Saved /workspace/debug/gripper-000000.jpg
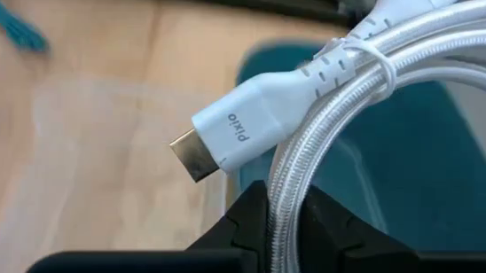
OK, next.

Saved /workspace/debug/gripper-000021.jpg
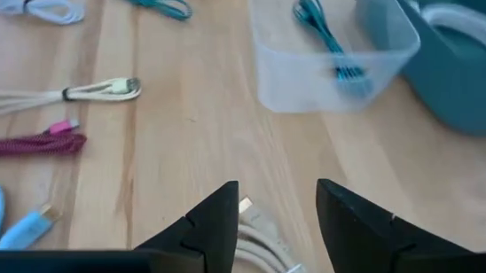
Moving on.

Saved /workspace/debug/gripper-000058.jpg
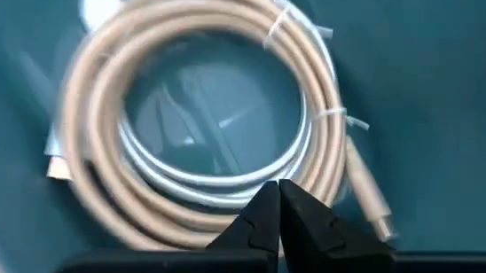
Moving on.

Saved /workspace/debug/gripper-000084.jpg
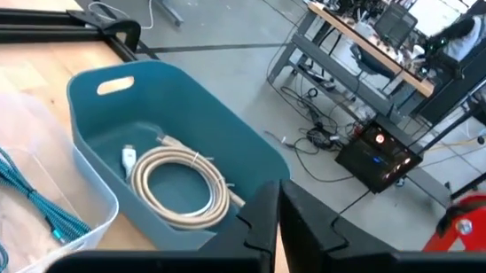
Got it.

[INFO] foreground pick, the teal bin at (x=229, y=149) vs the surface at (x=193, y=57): the teal bin at (x=229, y=149)
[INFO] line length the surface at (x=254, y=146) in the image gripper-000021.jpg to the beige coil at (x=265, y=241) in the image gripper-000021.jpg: 0.090 m
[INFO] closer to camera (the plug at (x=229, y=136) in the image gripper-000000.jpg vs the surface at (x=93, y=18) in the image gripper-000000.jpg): the plug at (x=229, y=136) in the image gripper-000000.jpg
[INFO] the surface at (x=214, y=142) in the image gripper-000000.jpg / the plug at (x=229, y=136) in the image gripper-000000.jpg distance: 0.005 m
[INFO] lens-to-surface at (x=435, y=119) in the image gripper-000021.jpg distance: 0.302 m
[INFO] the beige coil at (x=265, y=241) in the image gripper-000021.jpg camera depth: 0.227 m
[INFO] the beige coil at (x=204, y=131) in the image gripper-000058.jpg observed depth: 0.165 m
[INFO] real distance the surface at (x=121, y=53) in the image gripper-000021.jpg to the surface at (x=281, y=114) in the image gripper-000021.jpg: 0.208 m
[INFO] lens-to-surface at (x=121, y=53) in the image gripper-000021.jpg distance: 0.349 m
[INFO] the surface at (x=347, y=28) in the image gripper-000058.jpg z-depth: 0.159 m
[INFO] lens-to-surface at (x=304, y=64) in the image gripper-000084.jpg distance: 3.063 m
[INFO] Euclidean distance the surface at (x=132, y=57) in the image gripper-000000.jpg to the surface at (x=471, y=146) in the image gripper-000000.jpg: 0.336 m
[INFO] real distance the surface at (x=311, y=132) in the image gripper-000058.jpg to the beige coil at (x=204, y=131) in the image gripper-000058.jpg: 0.060 m
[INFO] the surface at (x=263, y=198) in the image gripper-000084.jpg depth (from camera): 0.086 m
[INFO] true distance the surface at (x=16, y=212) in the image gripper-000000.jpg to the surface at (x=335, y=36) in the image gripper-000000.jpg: 0.439 m
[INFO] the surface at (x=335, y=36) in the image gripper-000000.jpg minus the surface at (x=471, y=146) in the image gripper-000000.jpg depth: 0.232 m
